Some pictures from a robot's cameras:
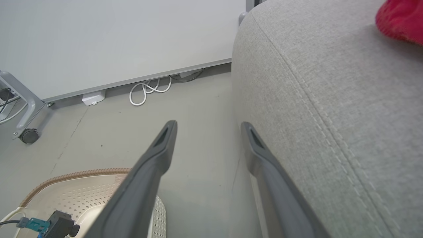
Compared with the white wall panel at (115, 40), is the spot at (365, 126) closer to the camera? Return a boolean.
true
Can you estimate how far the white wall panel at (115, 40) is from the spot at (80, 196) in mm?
about 513 mm
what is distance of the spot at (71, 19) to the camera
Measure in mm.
about 503 mm
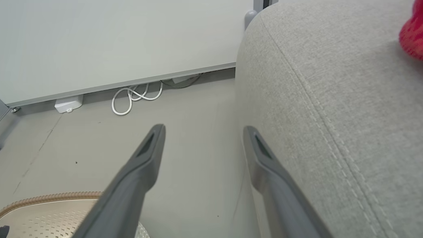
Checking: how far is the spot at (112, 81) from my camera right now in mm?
about 706 mm
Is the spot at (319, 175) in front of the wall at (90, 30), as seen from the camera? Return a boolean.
true
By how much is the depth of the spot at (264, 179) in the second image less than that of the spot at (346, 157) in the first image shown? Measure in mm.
23 mm
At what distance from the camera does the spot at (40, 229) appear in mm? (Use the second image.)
about 377 mm
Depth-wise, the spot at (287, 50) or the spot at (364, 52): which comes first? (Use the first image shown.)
the spot at (364, 52)
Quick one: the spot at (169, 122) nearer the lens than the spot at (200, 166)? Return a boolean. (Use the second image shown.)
false
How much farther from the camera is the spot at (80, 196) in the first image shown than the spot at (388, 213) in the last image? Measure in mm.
282 mm
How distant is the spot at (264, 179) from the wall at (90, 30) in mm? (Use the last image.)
about 688 mm
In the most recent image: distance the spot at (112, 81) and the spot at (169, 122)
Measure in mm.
about 273 mm
